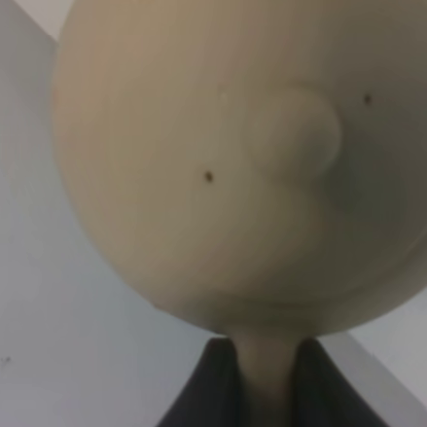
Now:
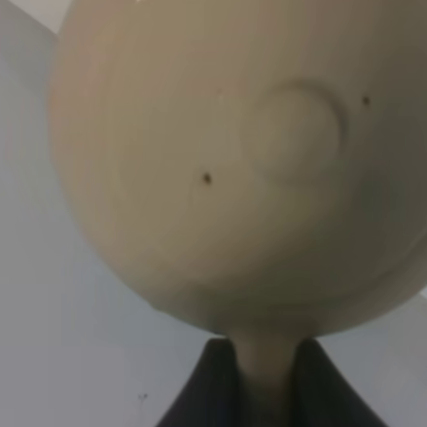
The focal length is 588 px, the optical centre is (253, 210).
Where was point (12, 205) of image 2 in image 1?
out of view
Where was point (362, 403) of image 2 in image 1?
on the gripper
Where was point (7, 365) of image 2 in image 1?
out of view
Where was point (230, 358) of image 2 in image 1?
on the gripper
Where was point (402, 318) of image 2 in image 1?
hidden
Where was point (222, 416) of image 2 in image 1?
on the gripper
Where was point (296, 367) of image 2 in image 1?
on the gripper
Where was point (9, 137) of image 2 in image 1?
out of view
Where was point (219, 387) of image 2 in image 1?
on the gripper
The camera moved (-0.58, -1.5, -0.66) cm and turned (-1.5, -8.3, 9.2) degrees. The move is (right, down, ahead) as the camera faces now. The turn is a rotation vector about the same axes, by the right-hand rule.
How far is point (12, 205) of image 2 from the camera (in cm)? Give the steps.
In image 1: out of view, so can't triangulate
Depth by eye: about 29.2 cm
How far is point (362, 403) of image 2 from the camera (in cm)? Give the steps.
In image 1: it moves with the camera, so can't triangulate
Depth by eye: about 9.2 cm
